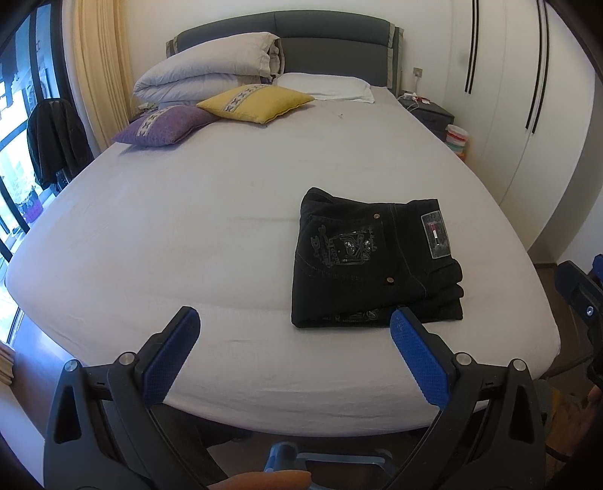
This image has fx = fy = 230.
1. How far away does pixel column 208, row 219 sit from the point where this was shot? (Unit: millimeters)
It's about 415 mm away.
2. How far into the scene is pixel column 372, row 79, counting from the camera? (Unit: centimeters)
About 132.1 cm.
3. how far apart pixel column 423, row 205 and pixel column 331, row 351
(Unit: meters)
I get 0.260 m.
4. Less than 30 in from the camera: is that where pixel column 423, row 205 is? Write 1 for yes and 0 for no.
1
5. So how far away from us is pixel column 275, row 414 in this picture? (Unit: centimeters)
Pixel column 275, row 414 sits about 20.5 cm away.
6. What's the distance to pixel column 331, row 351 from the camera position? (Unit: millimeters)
I'd say 248 mm.
